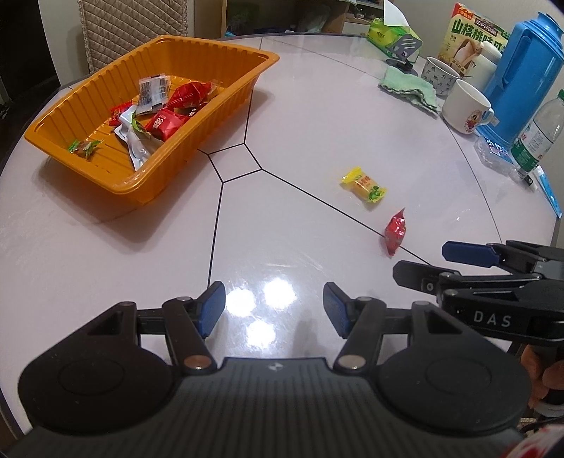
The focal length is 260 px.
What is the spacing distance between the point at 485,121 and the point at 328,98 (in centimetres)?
34.3

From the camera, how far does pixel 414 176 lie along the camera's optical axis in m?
0.30

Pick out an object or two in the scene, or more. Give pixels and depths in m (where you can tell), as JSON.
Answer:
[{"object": "green cloth", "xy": [411, 90], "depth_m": 0.388}, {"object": "orange tray", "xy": [226, 102]}, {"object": "water bottle", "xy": [539, 134]}, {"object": "round white table", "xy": [317, 123], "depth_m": 0.329}, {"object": "yellow packet", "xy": [364, 184], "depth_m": 0.264}, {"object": "red packet", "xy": [396, 231], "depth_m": 0.230}]

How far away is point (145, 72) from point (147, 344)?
0.37 meters

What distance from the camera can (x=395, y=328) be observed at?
8.6 cm

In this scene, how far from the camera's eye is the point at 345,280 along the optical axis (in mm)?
223

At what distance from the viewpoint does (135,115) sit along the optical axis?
261 millimetres

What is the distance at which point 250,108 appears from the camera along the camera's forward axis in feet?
1.08

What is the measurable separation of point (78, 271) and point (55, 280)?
0.03 m

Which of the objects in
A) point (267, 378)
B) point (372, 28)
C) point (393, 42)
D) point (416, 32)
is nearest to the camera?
point (267, 378)

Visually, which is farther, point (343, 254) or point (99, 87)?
point (99, 87)

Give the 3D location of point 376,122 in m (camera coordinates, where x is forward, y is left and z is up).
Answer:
(0.355, -0.152, 0.152)

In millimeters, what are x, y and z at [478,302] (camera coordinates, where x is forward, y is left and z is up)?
(92, -95, -38)

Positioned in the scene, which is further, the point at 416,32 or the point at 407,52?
the point at 416,32

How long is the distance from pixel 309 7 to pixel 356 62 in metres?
0.93

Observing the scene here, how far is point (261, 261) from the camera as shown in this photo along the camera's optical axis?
0.730 ft

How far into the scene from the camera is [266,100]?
0.34m

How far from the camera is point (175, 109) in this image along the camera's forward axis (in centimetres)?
28.4
